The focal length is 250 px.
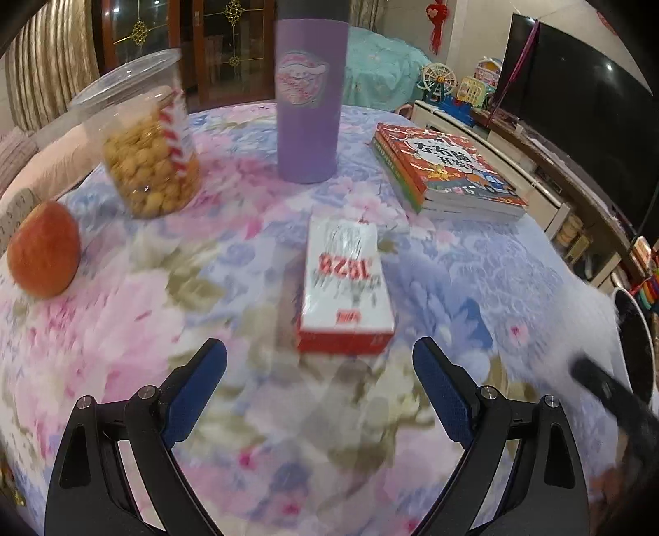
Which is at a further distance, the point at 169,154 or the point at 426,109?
the point at 426,109

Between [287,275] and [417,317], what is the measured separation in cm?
9.3

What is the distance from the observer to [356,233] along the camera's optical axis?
162 millimetres

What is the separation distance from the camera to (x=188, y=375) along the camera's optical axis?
0.254 feet

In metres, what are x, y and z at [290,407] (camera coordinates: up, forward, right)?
(-0.071, 0.119, -0.014)

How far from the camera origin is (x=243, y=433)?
107 millimetres

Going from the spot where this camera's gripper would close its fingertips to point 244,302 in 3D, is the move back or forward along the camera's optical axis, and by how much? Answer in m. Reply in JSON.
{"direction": "forward", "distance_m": 0.027}

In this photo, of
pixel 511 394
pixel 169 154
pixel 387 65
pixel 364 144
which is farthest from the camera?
pixel 387 65

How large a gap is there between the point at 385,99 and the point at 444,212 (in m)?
1.60

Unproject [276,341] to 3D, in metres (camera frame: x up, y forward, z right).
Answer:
(-0.041, 0.143, -0.023)

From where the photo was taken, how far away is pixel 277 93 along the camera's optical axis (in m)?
0.18

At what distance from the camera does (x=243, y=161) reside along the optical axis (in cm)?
26.8

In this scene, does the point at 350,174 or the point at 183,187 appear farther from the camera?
the point at 350,174

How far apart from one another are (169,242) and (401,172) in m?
0.24

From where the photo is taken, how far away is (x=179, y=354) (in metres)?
0.13

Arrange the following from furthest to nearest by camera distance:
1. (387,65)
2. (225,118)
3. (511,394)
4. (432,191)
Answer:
(387,65) → (225,118) → (432,191) → (511,394)

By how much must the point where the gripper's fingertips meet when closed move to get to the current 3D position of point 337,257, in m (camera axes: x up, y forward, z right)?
(0.042, 0.017, 0.012)

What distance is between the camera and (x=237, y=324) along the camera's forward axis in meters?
0.15

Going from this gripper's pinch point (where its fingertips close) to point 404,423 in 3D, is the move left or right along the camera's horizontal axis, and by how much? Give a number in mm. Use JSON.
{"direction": "right", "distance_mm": 48}

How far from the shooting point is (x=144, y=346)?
0.427ft

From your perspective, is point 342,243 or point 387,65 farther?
point 387,65

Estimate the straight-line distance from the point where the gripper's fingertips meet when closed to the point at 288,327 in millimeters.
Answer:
25

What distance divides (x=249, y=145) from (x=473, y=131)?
55.13 inches

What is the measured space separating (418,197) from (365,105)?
1529 millimetres

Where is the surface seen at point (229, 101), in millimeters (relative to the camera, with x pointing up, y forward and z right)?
(1650, 1967, -854)

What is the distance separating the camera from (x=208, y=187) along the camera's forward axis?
0.771 ft

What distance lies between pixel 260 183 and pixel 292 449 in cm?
22.8
